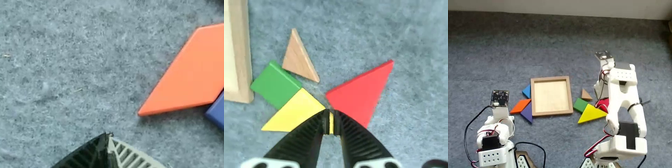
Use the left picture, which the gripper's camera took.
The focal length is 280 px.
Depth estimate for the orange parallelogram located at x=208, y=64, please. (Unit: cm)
12.4 cm

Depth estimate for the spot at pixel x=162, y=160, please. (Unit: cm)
13.0 cm

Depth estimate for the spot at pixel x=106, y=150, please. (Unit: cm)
12.0 cm

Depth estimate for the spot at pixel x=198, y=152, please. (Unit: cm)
12.8 cm

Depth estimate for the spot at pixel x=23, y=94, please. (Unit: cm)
14.6 cm

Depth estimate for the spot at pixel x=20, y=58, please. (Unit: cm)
14.9 cm

